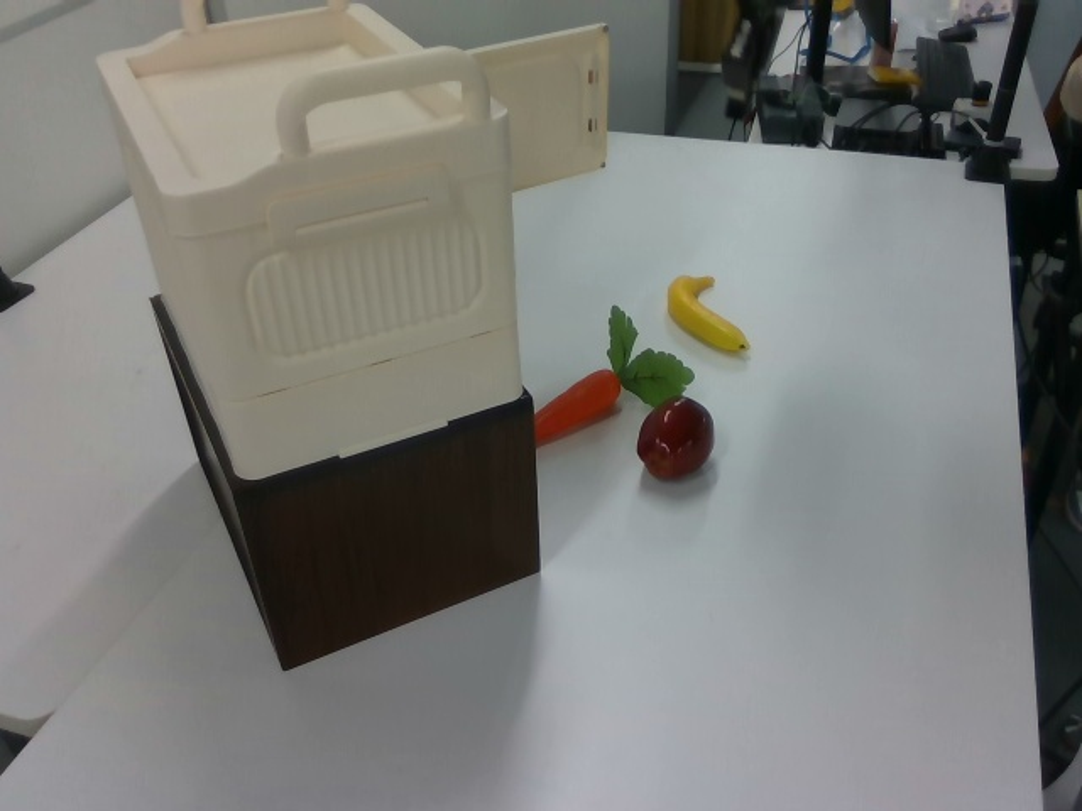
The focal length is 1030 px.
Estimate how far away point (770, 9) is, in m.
0.987
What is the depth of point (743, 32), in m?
1.005
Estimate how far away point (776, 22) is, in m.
1.033
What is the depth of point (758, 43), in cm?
102.4
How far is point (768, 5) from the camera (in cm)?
98.5
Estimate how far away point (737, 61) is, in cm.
100.3
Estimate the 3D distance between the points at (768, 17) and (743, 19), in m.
0.043
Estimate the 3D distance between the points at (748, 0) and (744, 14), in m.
0.013
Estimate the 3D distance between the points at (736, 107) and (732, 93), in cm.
1.6
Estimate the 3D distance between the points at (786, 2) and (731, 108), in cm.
12.8
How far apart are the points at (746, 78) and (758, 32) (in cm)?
4.4
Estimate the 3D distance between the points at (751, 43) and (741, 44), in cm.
1.5
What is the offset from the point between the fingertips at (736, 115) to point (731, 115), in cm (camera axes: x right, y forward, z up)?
-0.6, -0.5, -0.1
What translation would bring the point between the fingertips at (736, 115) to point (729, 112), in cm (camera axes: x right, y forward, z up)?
-1.0, -1.3, 0.0
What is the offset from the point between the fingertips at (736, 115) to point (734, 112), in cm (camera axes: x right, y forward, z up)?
-0.5, -1.6, -0.1
